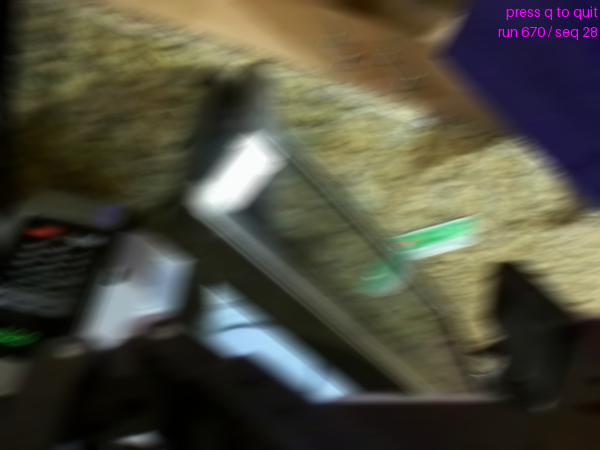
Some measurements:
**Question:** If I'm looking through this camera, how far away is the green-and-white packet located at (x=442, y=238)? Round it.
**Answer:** 26 in

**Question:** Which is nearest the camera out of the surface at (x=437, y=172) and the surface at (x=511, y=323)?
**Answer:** The surface at (x=511, y=323)

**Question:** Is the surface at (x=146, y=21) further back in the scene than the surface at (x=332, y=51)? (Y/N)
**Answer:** N

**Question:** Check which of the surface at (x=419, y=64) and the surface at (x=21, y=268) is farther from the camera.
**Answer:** The surface at (x=419, y=64)

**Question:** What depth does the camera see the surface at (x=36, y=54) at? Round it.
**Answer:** 19 in

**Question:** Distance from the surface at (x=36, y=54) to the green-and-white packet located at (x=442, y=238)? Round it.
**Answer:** 19 in

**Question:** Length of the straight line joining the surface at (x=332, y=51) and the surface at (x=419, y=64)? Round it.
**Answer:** 8 in

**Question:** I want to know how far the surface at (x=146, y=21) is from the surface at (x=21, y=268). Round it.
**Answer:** 10 in

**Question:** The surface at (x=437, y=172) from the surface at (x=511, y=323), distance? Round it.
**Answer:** 18 in

